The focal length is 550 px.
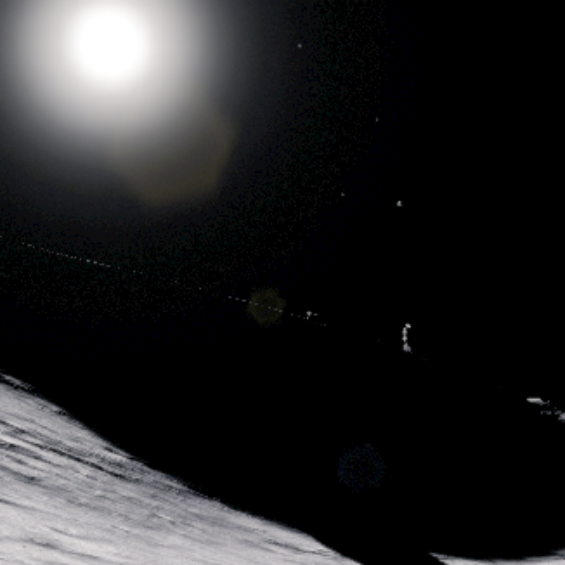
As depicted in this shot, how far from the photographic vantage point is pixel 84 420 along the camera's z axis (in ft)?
89.4

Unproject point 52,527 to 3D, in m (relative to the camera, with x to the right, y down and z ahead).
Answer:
(-4.43, 4.81, 10.25)

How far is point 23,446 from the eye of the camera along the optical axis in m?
18.0

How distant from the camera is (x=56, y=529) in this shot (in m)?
10.2

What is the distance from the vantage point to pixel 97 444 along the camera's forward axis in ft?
77.3

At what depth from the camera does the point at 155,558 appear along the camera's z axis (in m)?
10.3

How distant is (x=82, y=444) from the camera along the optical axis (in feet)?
73.4

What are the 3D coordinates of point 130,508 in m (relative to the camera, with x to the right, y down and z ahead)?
(-4.25, 6.44, 14.87)

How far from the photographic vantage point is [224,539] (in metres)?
14.9

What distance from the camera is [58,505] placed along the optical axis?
12440mm

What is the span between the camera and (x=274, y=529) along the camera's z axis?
63.2 ft

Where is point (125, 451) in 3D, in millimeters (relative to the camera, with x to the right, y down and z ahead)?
(-7057, 7819, 24391)
